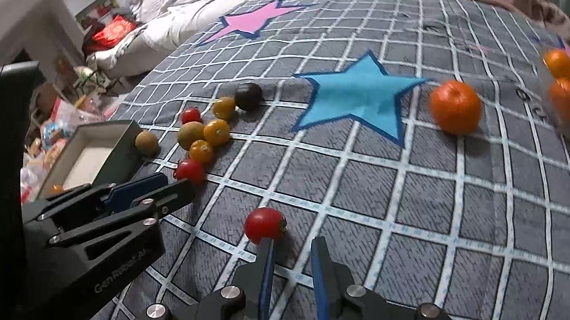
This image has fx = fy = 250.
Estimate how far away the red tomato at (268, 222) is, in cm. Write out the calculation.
Physical size ≈ 2.4 cm
Opposite edges: (243, 230), (284, 218)
Apparent size = √((284 - 243)² + (230 - 218)²) = 43 px
Depth = focal length × physical size / apparent size = 250 × 2.4 / 43 = 14.0 cm
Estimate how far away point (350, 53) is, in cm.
22.9
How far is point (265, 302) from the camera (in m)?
0.077
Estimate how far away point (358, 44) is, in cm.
23.7
